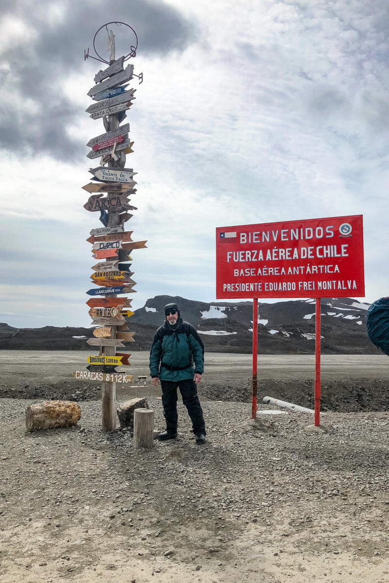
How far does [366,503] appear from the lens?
15.7 feet

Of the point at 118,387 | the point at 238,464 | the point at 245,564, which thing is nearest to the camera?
the point at 245,564

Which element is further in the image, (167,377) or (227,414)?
(227,414)

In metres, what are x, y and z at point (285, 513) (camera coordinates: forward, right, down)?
(4.58, 0.98, 2.40)

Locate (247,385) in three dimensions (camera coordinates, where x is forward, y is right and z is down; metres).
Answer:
(15.23, 1.90, 3.36)

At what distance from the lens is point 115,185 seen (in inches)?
310

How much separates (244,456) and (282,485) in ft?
3.21

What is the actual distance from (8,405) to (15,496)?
19.4ft

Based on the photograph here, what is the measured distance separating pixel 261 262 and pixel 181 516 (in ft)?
16.9

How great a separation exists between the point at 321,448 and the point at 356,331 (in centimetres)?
5466

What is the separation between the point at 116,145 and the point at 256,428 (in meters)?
5.88

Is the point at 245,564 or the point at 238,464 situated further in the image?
the point at 238,464

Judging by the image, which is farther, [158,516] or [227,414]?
[227,414]

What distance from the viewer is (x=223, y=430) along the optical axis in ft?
24.7

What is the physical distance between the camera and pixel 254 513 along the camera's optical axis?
459 cm

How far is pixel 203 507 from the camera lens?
4.72m

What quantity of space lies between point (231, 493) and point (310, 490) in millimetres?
965

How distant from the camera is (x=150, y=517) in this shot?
4527 mm

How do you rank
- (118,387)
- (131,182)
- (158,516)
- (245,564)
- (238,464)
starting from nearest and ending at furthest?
(245,564) → (158,516) → (238,464) → (131,182) → (118,387)

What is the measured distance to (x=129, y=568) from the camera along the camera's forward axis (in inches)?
142

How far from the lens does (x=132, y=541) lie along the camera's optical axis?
4051 millimetres

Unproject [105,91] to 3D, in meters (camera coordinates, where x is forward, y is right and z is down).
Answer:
(8.21, -1.73, -3.88)

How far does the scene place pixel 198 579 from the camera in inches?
135
